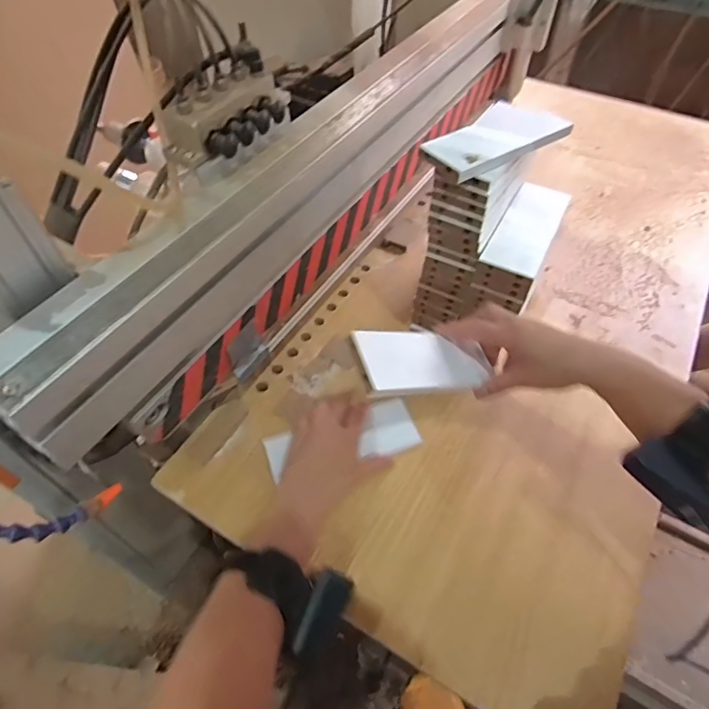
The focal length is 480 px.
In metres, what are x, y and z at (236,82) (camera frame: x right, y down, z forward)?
(-0.113, -0.260, 0.463)

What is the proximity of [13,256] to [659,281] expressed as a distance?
2.611 feet

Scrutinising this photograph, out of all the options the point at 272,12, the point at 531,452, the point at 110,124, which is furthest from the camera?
the point at 272,12

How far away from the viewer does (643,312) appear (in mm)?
682

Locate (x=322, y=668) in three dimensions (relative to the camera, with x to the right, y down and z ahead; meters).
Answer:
(-0.077, 0.751, 1.157)

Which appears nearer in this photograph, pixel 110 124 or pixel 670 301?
pixel 670 301

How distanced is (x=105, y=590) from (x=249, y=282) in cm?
118.5

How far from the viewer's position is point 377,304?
68.7cm

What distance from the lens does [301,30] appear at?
1.090 m

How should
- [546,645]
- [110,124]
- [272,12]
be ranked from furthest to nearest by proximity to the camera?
[272,12], [110,124], [546,645]

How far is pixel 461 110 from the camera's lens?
2.724ft

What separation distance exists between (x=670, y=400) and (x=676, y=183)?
2.176 feet

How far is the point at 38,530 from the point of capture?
1.312 ft

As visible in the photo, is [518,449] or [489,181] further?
[518,449]

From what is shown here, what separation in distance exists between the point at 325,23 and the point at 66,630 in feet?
5.082

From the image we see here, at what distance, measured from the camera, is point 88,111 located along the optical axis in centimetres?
51.0

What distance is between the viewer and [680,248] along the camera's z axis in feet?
2.492

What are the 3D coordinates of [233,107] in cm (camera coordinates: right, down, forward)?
(-11.2, -22.8, 44.5)

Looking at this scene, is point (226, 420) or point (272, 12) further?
point (272, 12)

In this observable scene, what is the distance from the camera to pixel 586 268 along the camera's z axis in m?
0.731

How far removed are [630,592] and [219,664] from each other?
1.252 feet

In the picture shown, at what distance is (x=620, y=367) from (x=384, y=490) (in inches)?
10.16

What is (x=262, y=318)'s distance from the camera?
54.8 centimetres
